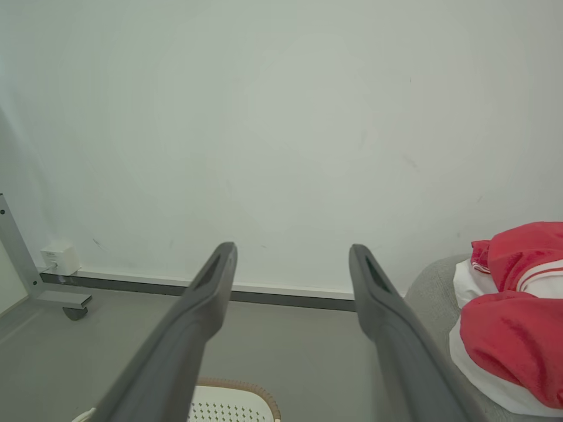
13in — is the spot at pixel (339, 189) closer than that to the camera? Return a boolean.

false

Which would the camera see as farther away: the spot at pixel (91, 361) or the spot at pixel (550, 206)?

the spot at pixel (91, 361)

Is the spot at pixel (455, 332) more than 5.7in from where the picture was taken? Return a boolean.

true

How far is the spot at pixel (343, 347) from where the picture was taken in inches?

26.9in

